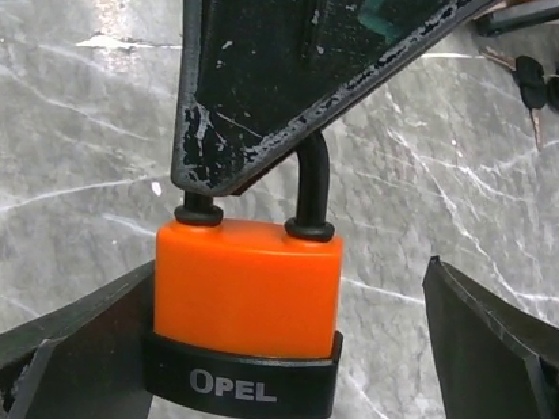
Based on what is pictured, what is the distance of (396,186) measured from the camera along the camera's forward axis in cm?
37.6

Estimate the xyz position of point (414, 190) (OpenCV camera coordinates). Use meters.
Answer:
(0.098, -0.014, 0.382)

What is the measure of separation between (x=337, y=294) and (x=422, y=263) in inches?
10.77

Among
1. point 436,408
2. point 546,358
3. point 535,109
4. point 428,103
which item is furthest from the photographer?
point 535,109

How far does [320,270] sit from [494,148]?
352 millimetres

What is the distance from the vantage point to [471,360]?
0.338ft

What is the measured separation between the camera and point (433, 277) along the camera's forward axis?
0.138 metres

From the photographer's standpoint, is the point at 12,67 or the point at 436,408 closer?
the point at 12,67

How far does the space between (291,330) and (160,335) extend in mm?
31

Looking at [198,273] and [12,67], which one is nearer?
[198,273]

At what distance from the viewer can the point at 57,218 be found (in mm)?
287

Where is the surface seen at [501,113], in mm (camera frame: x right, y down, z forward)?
(182, -79, 426)

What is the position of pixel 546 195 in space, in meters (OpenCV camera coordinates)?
(0.226, -0.012, 0.436)

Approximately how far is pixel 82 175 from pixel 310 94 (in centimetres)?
22.4

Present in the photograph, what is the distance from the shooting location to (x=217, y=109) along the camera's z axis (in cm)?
10.6

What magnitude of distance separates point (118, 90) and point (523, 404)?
28.1 cm

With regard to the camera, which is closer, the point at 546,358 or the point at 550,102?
the point at 546,358

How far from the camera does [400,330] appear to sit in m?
0.364

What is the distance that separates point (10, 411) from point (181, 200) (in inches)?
9.51

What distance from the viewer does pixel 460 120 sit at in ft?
1.337

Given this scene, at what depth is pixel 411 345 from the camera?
36.6 cm

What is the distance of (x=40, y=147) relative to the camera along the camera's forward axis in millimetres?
288

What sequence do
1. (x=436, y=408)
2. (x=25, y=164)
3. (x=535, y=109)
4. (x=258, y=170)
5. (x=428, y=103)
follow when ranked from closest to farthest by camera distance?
(x=258, y=170) < (x=25, y=164) < (x=436, y=408) < (x=428, y=103) < (x=535, y=109)
